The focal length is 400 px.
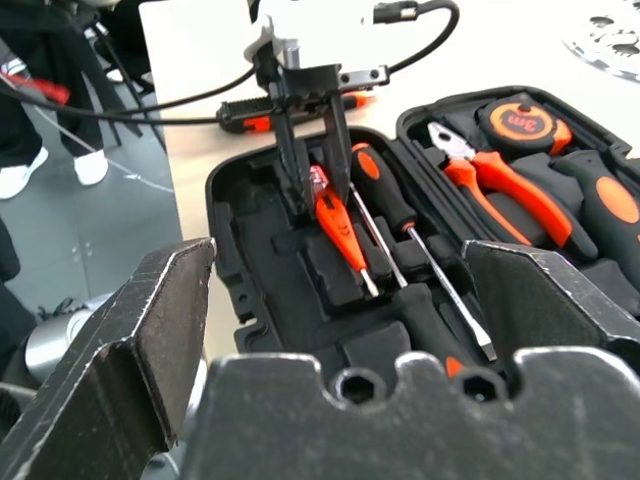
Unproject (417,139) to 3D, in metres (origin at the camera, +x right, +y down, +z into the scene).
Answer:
(0.078, -0.081, 0.324)

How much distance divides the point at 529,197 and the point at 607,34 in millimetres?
316

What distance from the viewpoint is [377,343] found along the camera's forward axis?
0.678ft

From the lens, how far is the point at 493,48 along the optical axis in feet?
1.456

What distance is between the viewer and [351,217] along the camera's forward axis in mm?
270

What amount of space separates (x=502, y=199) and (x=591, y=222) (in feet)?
0.172

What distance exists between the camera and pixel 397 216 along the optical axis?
260 millimetres

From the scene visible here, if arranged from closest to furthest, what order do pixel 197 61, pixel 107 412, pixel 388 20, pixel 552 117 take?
1. pixel 107 412
2. pixel 388 20
3. pixel 552 117
4. pixel 197 61

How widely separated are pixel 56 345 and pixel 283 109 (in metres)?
0.295

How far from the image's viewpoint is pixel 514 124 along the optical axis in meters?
0.308

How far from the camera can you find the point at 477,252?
9.4cm

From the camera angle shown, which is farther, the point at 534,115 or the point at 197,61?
the point at 197,61

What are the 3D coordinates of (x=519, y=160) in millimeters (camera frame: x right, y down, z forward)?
(141, -56, 287)

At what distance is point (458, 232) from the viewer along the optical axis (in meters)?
0.245

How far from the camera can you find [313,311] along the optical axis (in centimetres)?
23.9

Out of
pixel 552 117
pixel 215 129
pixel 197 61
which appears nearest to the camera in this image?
pixel 552 117

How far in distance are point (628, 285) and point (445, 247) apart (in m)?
0.097

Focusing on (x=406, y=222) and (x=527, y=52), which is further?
(x=527, y=52)

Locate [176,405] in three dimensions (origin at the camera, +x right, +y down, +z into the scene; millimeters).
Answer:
(-25, 29, 71)

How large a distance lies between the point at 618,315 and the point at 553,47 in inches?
19.00

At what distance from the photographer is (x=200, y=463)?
4.1 centimetres

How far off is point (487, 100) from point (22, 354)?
45.7cm
